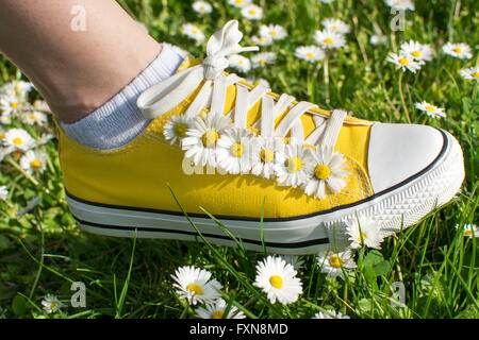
[request] Roughly how long would you say the yellow canvas upper is? (Unit: millimeters) Just the number.
[reply] 206
[request] Need depth of the white rubber sole from the camera. (Unit: millimeters) Just the number.
[reply] 545
[request] Before I do anything, I need to know how wide the yellow canvas upper is. (Unit: millimeters) Just the number.
[reply] 102
[request] Estimate how far from the lens the white rubber toe cap is. (Unit: millimeters) Just the number.
[reply] 541
